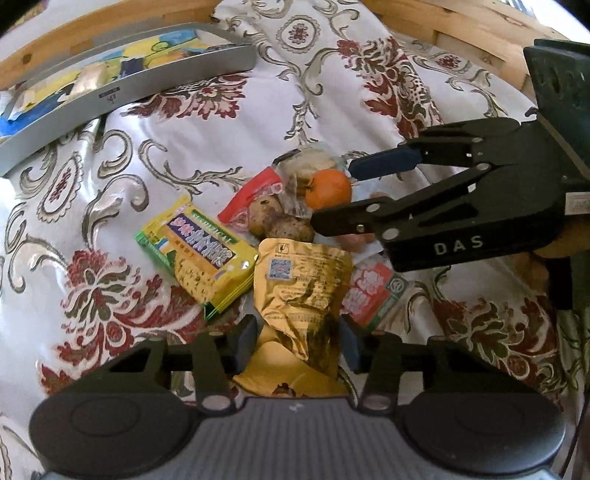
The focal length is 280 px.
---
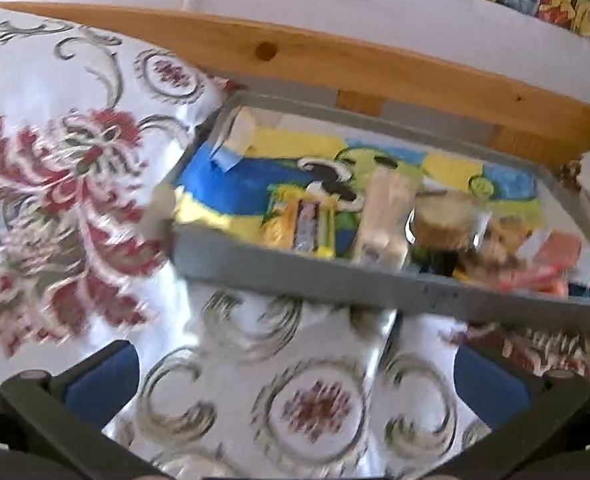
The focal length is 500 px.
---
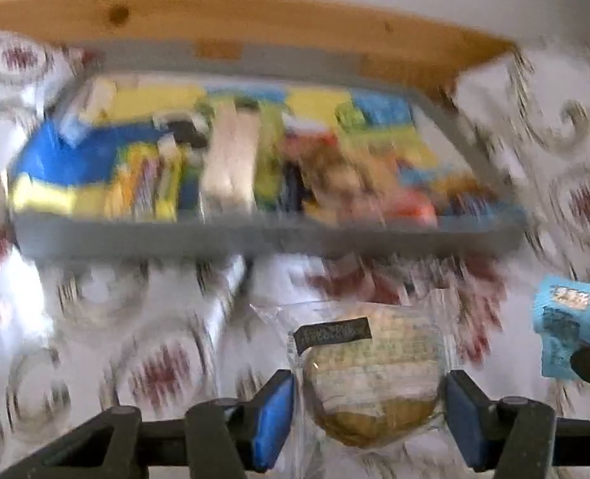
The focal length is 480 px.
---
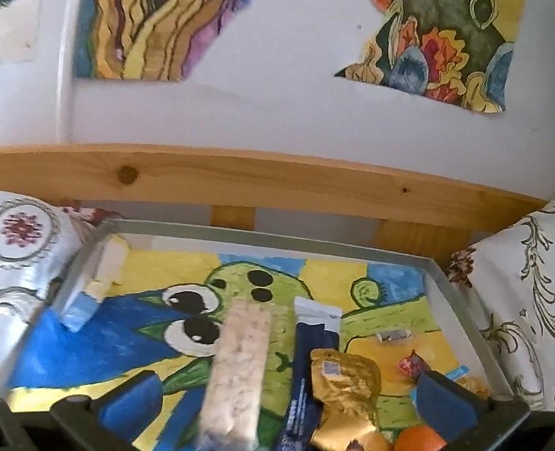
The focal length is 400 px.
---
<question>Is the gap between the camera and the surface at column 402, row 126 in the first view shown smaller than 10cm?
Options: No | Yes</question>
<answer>No</answer>
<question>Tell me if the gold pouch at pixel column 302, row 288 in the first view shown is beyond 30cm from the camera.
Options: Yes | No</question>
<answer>No</answer>
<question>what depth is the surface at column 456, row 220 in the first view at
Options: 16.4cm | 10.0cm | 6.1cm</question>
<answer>10.0cm</answer>
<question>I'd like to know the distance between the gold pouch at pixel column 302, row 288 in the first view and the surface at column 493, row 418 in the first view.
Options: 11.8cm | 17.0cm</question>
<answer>11.8cm</answer>
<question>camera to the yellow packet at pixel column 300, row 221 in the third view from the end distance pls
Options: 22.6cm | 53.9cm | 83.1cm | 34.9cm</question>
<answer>34.9cm</answer>
